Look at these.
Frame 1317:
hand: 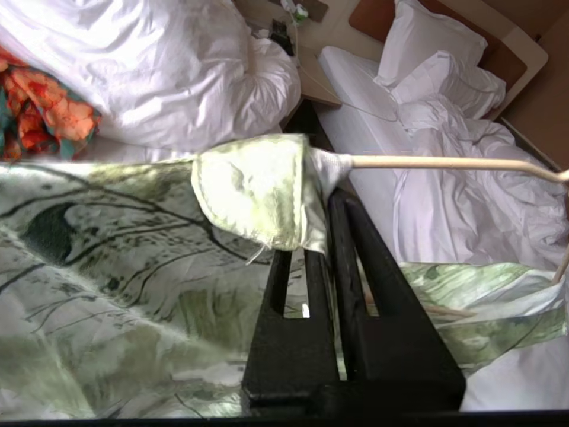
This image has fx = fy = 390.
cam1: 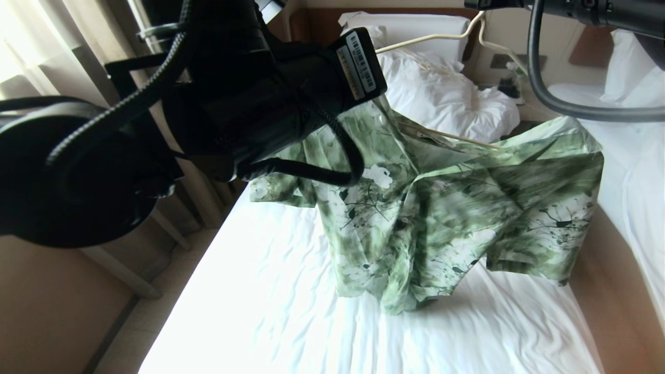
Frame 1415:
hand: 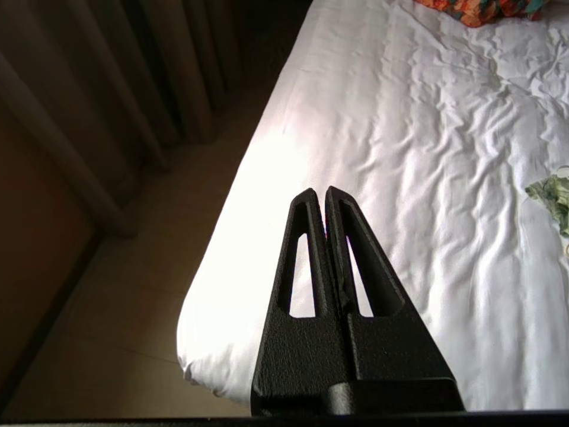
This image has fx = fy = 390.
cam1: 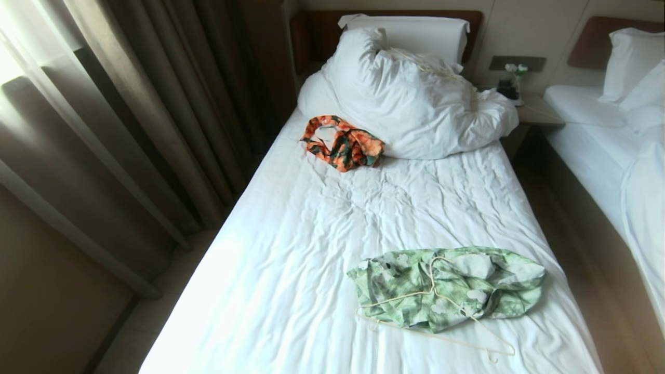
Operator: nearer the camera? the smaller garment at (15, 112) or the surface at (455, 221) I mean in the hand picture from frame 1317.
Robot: The smaller garment at (15, 112).
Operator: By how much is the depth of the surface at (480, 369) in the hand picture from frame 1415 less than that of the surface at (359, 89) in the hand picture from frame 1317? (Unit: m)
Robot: 1.4 metres.
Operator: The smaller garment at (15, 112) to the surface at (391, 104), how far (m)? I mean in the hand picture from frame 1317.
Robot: 1.6 metres.
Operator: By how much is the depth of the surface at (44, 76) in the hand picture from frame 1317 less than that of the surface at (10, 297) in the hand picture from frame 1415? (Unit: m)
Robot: 0.2 metres.
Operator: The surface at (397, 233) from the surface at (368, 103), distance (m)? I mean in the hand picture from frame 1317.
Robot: 0.7 metres.
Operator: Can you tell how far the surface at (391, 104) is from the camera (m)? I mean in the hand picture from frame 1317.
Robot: 1.9 metres.
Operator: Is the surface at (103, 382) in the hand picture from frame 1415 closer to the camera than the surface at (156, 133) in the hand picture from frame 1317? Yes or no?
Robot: No.
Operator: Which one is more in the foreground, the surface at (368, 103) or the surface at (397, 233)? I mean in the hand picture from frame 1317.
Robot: The surface at (397, 233).
